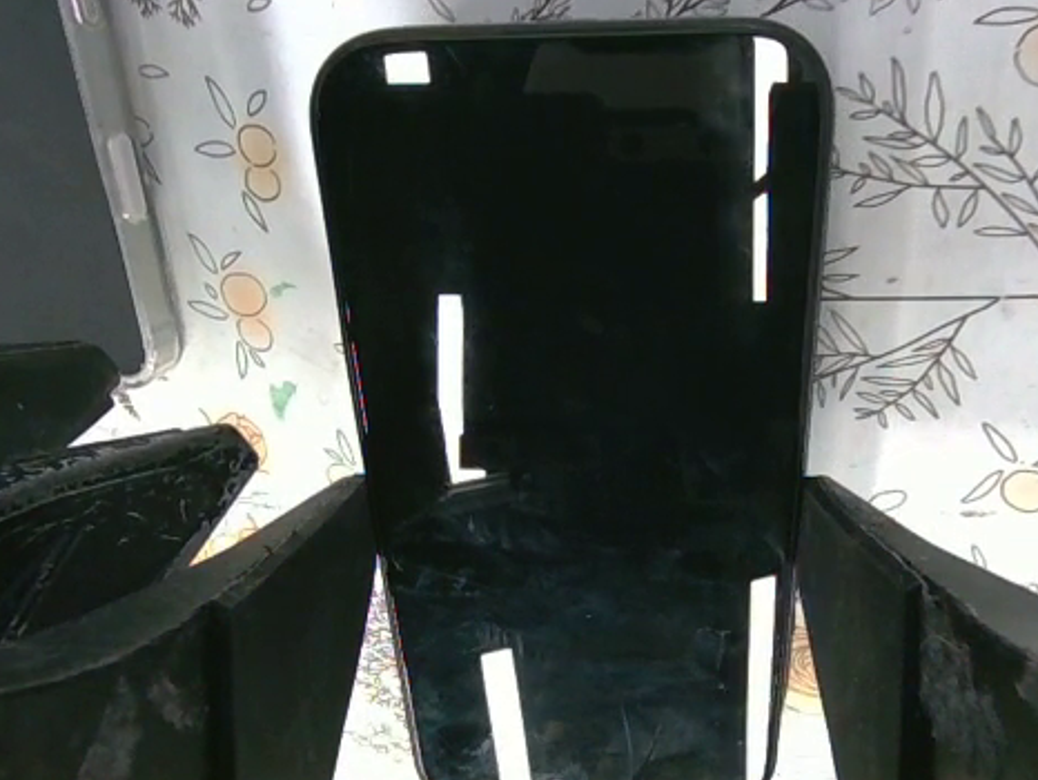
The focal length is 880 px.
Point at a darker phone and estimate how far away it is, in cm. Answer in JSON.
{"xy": [573, 212], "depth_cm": 12.2}
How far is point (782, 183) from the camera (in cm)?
11.9
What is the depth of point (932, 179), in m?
0.144
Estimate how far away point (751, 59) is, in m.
0.113
